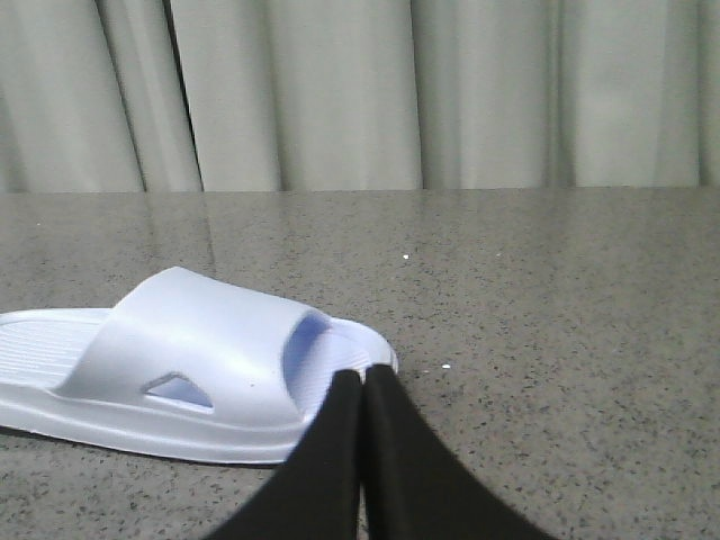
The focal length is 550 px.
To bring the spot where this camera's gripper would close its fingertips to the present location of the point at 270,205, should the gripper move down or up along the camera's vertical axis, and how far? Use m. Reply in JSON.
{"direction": "up", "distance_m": 0.090}

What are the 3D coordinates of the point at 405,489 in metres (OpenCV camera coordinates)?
(0.005, 0.030, 0.071)

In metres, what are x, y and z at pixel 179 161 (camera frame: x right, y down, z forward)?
(-0.220, -0.115, 0.658)

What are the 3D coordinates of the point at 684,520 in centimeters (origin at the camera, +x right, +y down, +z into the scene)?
(11.4, 9.3, 19.8)

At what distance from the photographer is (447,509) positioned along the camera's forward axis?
2.60 inches

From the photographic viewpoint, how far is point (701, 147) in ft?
1.937

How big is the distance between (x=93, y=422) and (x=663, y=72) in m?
0.585

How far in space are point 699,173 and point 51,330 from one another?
0.621m

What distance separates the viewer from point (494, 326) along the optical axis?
331 millimetres

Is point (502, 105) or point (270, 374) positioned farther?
point (502, 105)

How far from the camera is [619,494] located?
0.210 meters

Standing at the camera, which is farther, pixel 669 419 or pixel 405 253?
pixel 405 253

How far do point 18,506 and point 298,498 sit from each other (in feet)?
0.693

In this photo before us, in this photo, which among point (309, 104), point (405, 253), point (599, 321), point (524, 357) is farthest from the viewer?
point (309, 104)

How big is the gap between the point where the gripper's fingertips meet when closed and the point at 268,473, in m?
0.134

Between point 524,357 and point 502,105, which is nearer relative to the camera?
point 524,357

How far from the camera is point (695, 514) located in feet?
0.656

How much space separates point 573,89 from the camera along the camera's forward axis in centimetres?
58.9

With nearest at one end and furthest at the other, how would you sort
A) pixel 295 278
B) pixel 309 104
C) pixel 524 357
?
pixel 524 357 → pixel 295 278 → pixel 309 104

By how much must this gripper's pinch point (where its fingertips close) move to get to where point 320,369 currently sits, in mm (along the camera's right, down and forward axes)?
(-22, 22, 150)

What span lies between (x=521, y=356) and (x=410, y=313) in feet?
0.259

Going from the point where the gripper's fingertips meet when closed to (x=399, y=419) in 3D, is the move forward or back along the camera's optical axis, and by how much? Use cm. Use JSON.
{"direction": "back", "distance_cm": 2.7}

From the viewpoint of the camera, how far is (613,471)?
0.221 meters

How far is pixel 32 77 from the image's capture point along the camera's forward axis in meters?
0.661

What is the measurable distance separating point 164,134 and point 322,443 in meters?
0.633

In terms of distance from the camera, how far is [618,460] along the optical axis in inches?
8.92

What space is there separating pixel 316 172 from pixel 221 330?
434 millimetres
